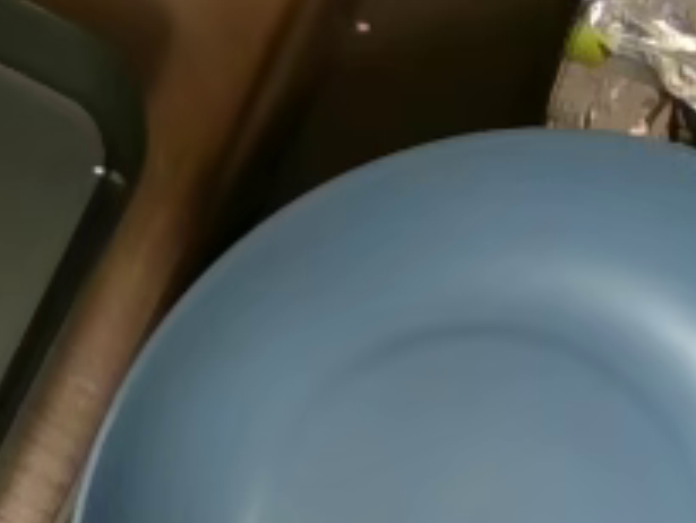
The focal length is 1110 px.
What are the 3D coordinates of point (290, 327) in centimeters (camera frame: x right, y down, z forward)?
(-1.4, 1.6, 25.9)

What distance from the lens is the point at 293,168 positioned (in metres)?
0.280

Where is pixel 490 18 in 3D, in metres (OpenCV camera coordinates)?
(0.033, -0.059, 0.290)

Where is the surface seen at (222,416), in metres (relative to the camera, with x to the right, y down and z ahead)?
(-0.030, 0.036, 0.257)

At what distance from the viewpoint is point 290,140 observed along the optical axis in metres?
0.280

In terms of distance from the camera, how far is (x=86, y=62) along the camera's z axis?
26.6cm

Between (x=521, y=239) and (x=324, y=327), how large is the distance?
0.162 ft

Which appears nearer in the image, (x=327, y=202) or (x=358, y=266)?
(x=327, y=202)

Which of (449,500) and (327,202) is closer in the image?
(327,202)

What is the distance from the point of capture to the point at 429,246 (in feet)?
0.863

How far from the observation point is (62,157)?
26.7cm

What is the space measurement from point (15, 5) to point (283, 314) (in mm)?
98

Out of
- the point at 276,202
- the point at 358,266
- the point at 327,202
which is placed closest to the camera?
the point at 327,202

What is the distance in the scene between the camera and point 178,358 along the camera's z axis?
0.233 metres

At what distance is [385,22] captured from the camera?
0.285 metres

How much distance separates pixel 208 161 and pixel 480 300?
74 mm

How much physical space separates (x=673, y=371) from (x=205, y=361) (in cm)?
11.9

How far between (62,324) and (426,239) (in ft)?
0.292

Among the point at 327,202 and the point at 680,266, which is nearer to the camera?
the point at 327,202

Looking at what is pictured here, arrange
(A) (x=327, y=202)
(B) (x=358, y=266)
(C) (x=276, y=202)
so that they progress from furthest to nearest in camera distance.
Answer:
(C) (x=276, y=202), (B) (x=358, y=266), (A) (x=327, y=202)

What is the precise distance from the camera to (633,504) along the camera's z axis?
0.956 ft

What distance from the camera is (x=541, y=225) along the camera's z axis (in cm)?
26.6

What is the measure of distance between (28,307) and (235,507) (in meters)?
0.071
